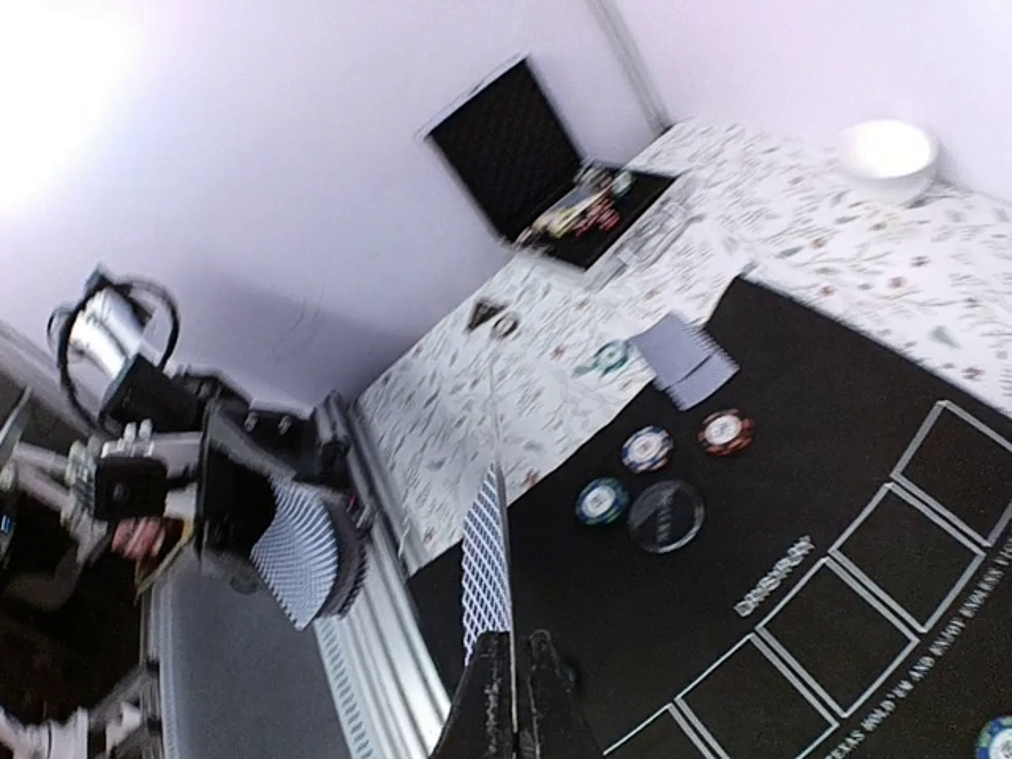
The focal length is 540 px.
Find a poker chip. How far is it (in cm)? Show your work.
Pixel: (644, 451)
Opposite edges: (623, 462), (669, 439)
Apparent span = sqrt((669 - 623)^2 + (462 - 439)^2) = 51 px
Actual span ≈ 4.5 cm
Depth = focal length * actual span / apparent span = 540 * 4.5 / 51 = 47.6 cm
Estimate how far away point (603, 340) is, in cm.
59.4
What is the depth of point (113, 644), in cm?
226.0
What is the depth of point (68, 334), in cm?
43.8
